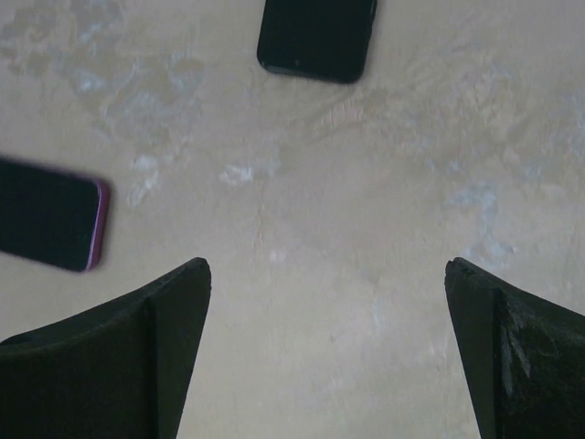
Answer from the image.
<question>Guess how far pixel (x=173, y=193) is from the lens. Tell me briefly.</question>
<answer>The distance from the camera to pixel (x=173, y=193) is 0.293 m.</answer>
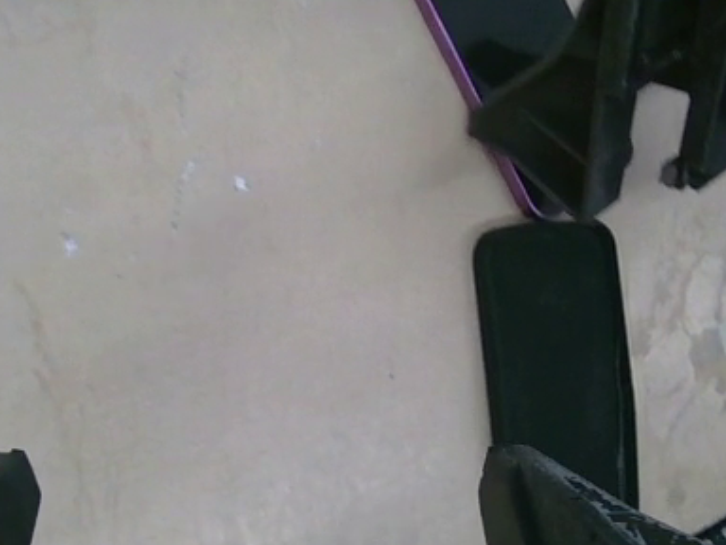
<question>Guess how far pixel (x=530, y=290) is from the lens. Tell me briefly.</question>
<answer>The distance from the camera to pixel (x=530, y=290) is 0.377 m.</answer>
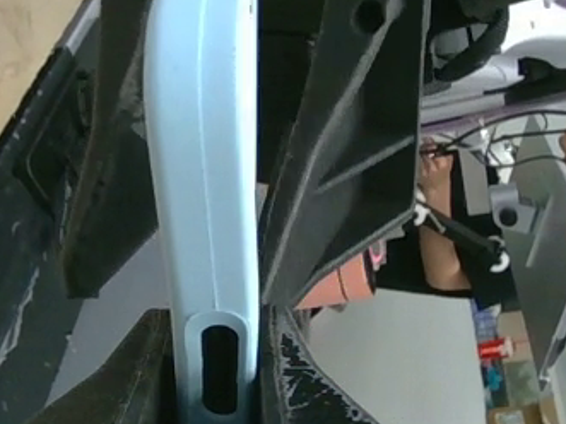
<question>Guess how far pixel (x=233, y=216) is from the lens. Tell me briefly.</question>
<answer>The distance from the camera to pixel (x=233, y=216) is 0.092 m.</answer>
